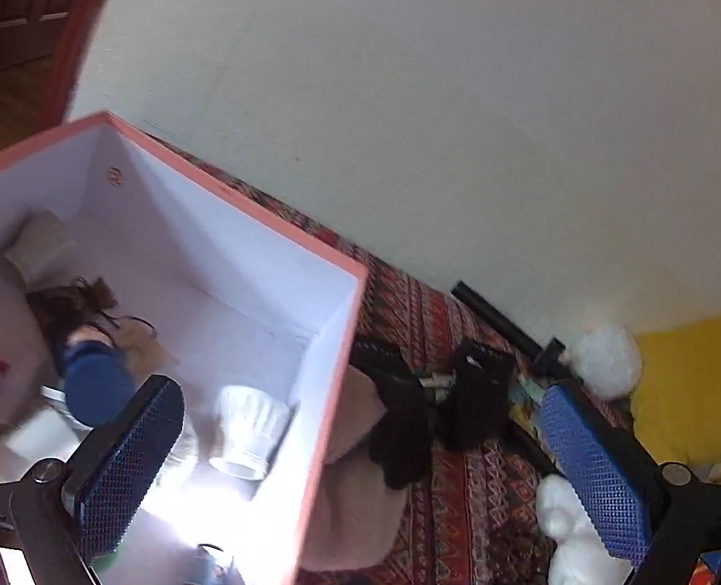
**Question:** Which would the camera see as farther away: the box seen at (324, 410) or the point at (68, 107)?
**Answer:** The point at (68, 107)

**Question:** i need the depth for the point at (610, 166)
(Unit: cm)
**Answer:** 67.8 centimetres

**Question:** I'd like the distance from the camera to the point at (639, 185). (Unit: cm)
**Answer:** 68.8 centimetres

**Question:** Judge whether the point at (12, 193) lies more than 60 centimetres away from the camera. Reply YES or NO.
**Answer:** NO

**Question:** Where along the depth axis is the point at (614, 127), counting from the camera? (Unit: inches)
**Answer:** 25.1 inches

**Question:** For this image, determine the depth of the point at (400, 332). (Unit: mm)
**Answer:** 594 millimetres

